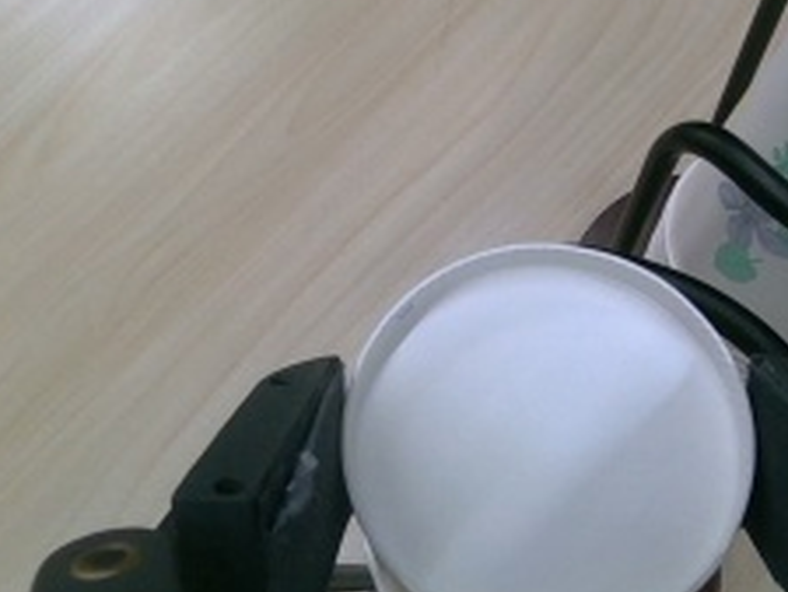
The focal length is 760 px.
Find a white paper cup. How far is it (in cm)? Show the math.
Pixel: (548, 411)
Edge pixels: (361, 517), (743, 401)
Size in pixels = sqrt((743 - 361)^2 + (517 - 401)^2) = 399 px
Real size: about 4.8 cm
Depth = focal length * real size / size in pixels = 760 * 4.8 / 399 = 9.1 cm
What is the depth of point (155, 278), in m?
0.274
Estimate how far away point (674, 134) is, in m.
0.147
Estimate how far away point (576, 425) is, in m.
0.093
